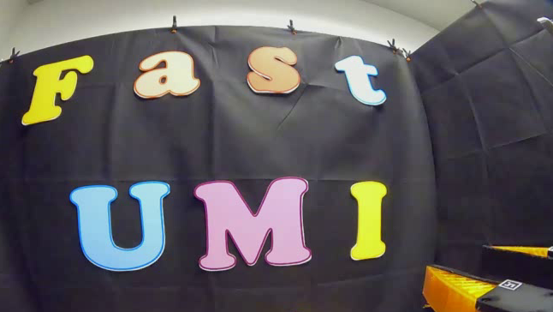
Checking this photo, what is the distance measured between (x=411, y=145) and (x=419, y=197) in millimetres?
244

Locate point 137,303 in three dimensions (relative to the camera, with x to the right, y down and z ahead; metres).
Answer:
(-0.427, 0.517, 0.656)

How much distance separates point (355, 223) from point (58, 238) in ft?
3.38

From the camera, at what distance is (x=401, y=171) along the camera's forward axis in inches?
39.75

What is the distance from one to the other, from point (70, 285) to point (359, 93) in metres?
1.35

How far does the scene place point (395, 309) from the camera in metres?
0.84

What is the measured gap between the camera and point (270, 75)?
1.04 meters

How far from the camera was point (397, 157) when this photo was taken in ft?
3.37

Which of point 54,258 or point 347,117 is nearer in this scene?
point 54,258

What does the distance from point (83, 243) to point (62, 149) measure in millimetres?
395

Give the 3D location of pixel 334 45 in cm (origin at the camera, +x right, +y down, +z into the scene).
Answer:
(28.9, -60.0, 118.7)

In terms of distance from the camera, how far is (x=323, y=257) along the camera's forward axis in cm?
83.7

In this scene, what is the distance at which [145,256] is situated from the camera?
28.01 inches

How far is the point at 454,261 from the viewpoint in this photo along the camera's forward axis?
34.03 inches

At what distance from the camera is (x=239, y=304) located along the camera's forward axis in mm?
732

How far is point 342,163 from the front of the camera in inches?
37.96

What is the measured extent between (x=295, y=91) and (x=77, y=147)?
2.750 feet

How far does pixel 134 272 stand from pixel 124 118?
23.49 inches

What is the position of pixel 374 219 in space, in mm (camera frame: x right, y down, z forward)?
(360, 239, 921)

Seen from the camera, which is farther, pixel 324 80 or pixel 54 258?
pixel 324 80

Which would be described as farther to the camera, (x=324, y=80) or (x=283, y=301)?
(x=324, y=80)
